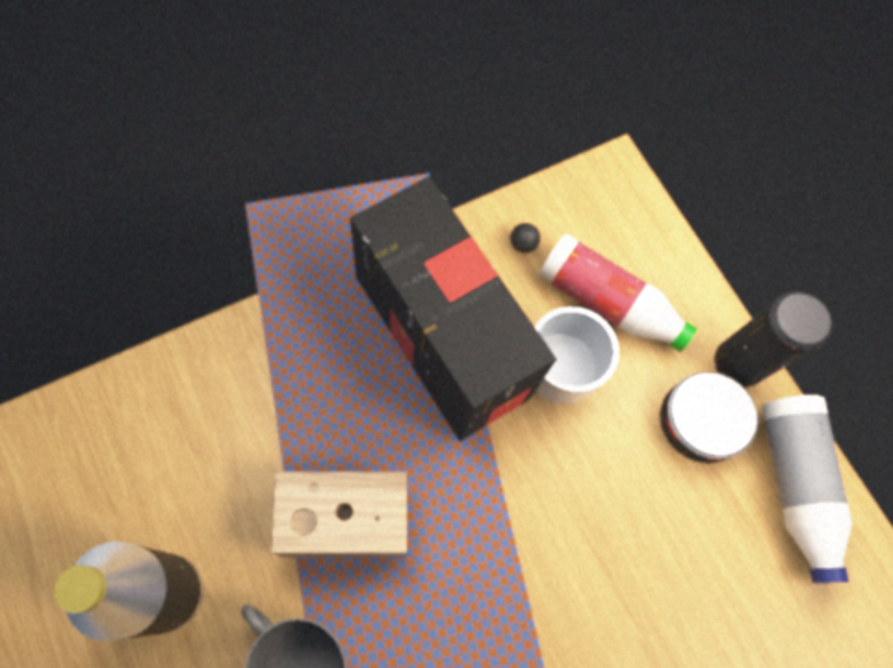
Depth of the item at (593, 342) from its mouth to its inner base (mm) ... 59 millimetres
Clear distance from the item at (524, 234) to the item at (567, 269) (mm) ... 19 millimetres
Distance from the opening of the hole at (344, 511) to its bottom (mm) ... 26 millimetres
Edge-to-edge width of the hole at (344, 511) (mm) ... 16 millimetres
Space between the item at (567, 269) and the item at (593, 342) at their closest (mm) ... 22 millimetres
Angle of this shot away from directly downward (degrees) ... 19 degrees
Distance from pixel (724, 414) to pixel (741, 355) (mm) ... 59 millimetres
